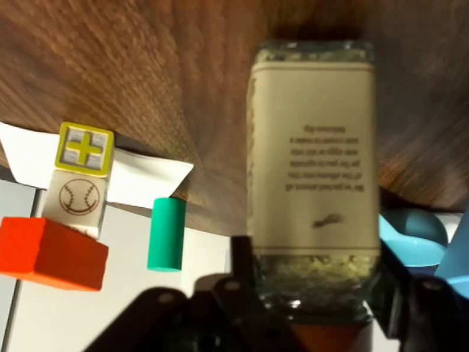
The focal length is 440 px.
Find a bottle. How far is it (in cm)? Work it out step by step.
Position in the image: (313, 176)
Endpoints: (309, 41), (315, 324)
Size in pixels = √((315 - 309)² + (324 - 41)²) = 283 px
True size ≈ 9.4 cm
Depth = focal length × true size / size in pixels = 440 × 9.4 / 283 = 14.6 cm
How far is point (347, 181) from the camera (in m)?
0.140
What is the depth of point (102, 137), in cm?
25.1
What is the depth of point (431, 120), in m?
0.207
